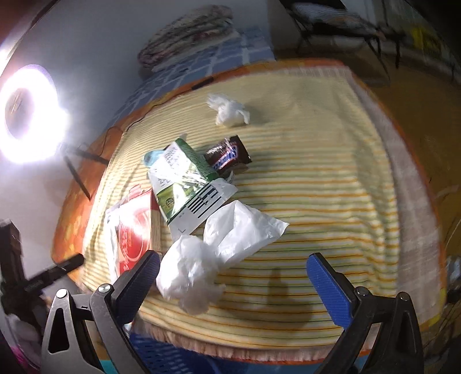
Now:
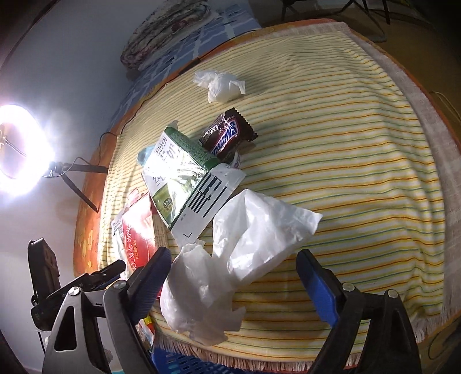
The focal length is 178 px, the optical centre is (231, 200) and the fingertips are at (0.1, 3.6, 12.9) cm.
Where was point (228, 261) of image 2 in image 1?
[216, 248]
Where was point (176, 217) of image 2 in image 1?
[175, 214]
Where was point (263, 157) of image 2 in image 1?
[252, 179]
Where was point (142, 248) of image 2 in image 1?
[137, 238]
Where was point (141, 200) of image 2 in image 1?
[141, 196]
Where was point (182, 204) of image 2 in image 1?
[182, 205]
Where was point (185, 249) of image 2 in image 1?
[184, 237]
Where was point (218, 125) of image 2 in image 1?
[222, 146]
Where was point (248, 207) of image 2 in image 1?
[236, 213]
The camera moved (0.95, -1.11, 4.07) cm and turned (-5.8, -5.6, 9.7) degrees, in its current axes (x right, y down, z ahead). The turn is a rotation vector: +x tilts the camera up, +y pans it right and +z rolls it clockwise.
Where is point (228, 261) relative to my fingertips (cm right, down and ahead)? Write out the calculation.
Same point in image 1: (216, 248)
Lens distortion: small
Without the rotation = (216, 248) rotated by (5.8, 5.6, -9.7) degrees = (240, 229)
Disparity in y = 229 - 261 = -32 px
Pixels from centre = 229 - 200 = 29 px
Depth = (focal length * move down - pixels from centre * move ahead) / disparity = (178 * (-1.11) - 29 * 4.07) / (-32) = (-197.58 - 118.03) / (-32) = -315.61 / (-32) = 9.9 cm
Right of the camera ≈ -0.2 cm
Down from the camera ≈ 3.6 cm
From the fingertips = (right, down, depth) - fingertips = (-0.2, 3.6, 9.9) - (0.1, 3.6, 12.9) = (-0.3, 0.0, -3.0) cm
Would the fingertips close on that exact spot? maybe
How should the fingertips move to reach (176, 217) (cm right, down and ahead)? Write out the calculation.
Same point in image 1: (175, 214)
Lens distortion: small
Without the rotation = (175, 214) rotated by (5.8, 5.6, -9.7) degrees = (195, 203)
Disparity in x = 195 - 176 = 19 px
Pixels from centre = 195 - 231 = -36 px
Depth = (focal length * move right - pixels from centre * move ahead) / disparity = (178 * 0.95 - (-36) * 4.07) / 19 = (169.1 - (-146.52)) / 19 = 315.62 / 19 = 16.6 cm
Right of the camera ≈ -5.4 cm
Down from the camera ≈ 1.6 cm
From the fingertips = (right, down, depth) - fingertips = (-5.4, 1.6, 16.6) - (0.1, 3.6, 12.9) = (-5.5, -2.0, 3.7) cm
Would the fingertips close on that exact spot? no
